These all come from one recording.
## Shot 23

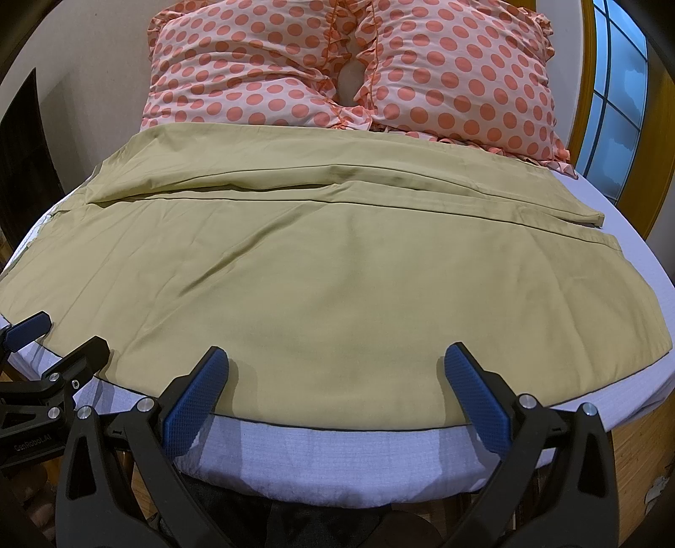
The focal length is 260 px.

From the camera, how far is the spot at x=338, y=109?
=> Approx. 38.5 centimeters.
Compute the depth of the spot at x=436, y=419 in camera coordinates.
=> Approx. 9.2 centimeters.
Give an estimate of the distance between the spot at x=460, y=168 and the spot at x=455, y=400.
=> Approx. 24.3 centimeters.
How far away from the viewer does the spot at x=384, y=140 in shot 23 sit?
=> Approx. 30.9 centimeters.
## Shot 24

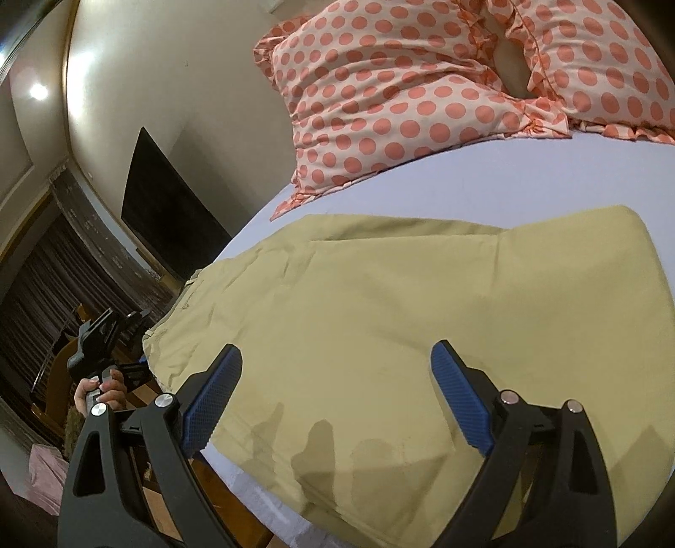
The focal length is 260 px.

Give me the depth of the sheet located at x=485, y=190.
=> Approx. 20.4 centimeters.
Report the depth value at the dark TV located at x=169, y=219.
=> Approx. 92.4 centimeters.
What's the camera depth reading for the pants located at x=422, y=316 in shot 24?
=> Approx. 14.9 centimeters.
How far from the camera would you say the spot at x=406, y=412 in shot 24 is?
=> Approx. 11.2 centimeters.
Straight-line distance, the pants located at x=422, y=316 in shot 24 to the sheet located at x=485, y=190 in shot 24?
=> Approx. 14.5 centimeters.
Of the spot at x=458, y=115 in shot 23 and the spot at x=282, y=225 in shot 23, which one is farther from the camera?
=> The spot at x=458, y=115 in shot 23.
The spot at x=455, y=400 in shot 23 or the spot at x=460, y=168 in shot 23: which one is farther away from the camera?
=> The spot at x=460, y=168 in shot 23.
